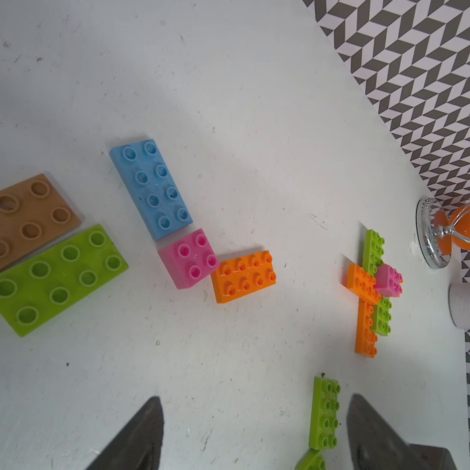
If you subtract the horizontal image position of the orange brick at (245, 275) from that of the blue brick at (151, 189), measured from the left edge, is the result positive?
no

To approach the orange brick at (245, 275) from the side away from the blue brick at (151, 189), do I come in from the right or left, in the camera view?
right

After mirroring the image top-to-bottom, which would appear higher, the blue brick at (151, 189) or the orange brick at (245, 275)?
the orange brick

